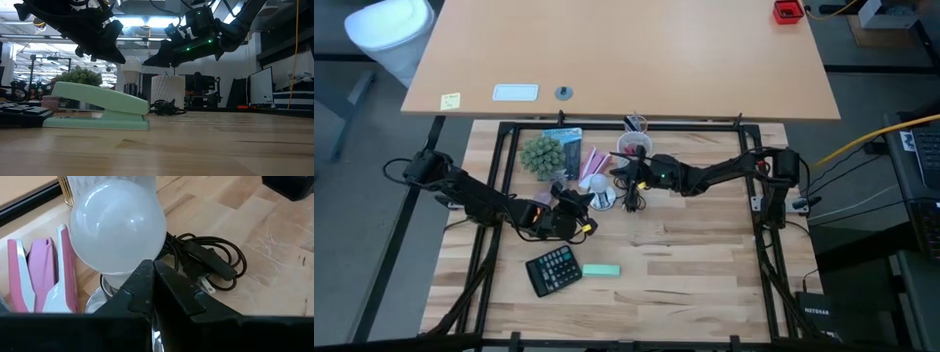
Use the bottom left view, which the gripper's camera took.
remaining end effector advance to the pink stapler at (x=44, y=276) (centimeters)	11.4
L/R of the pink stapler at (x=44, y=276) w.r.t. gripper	left
